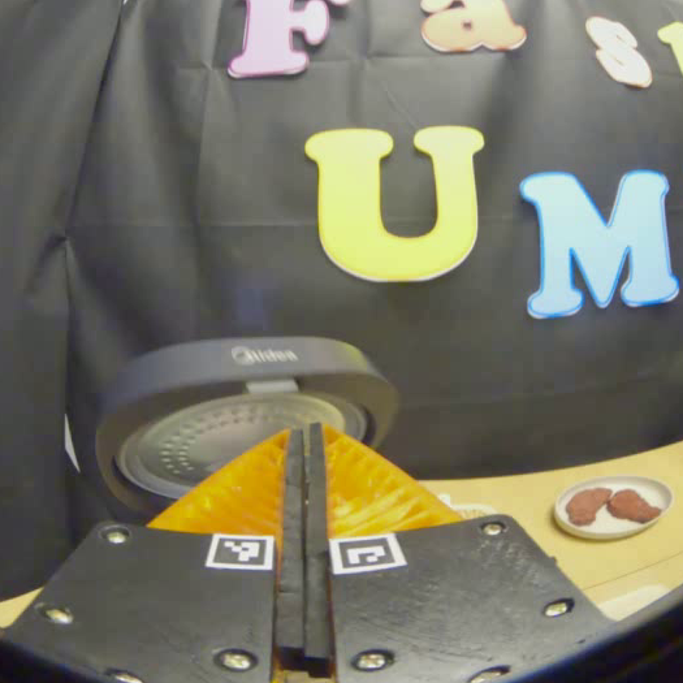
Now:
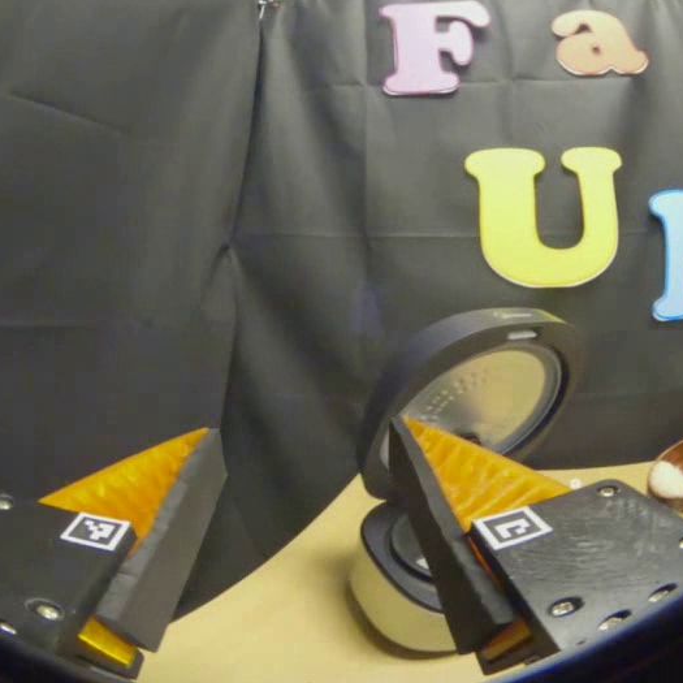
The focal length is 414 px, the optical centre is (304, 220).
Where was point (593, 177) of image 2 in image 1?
[450, 159]
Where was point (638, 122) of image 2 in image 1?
[510, 101]
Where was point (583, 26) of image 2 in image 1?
[456, 2]
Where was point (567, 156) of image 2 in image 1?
[420, 137]
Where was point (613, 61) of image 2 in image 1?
[485, 37]
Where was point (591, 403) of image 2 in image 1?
[456, 410]
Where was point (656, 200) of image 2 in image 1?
[528, 185]
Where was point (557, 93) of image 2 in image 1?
[417, 70]
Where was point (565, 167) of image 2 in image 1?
[417, 148]
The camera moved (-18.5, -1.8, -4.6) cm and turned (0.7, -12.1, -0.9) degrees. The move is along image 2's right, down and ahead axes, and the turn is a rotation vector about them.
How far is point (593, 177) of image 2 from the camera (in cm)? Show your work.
In image 1: (450, 159)
Lens distortion: too large to triangulate
Estimated depth ≈ 74.5 cm
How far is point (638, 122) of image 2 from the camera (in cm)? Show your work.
In image 1: (510, 101)
Lens distortion: too large to triangulate
Estimated depth ≈ 73.6 cm
